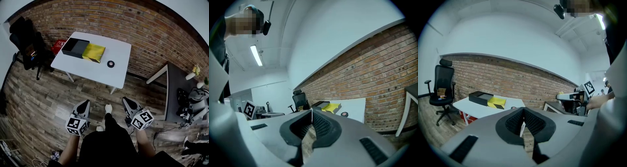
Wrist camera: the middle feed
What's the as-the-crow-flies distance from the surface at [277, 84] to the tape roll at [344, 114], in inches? Around 128.8 in, point to point.
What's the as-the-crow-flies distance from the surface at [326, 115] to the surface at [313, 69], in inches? Around 39.9 in, point to point.
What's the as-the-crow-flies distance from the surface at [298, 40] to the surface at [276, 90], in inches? Around 104.7 in, point to point.
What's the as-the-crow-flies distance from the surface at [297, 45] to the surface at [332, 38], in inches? Around 51.4 in, point to point.
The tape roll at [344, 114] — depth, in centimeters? Looks like 38.3 cm.
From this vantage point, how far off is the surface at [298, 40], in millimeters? 1276 mm.
